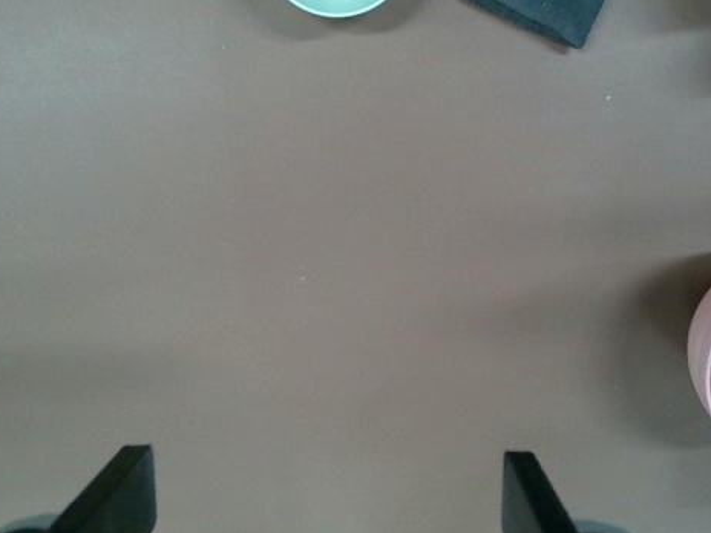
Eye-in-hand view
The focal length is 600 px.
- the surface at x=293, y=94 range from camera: 0.50 m
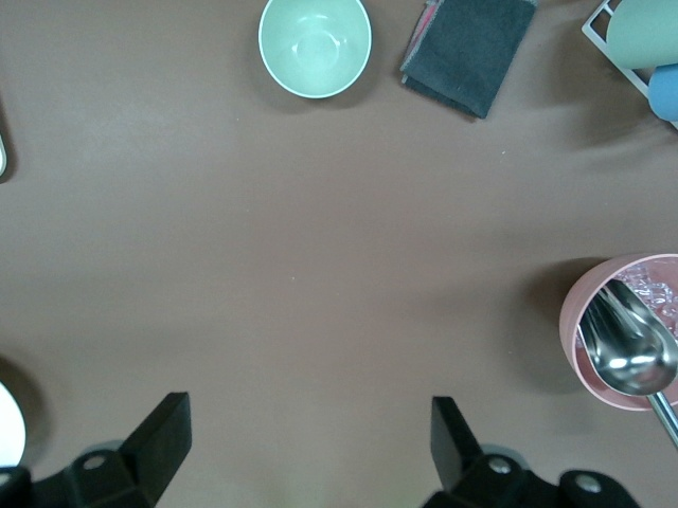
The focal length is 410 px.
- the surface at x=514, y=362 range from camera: 0.57 m
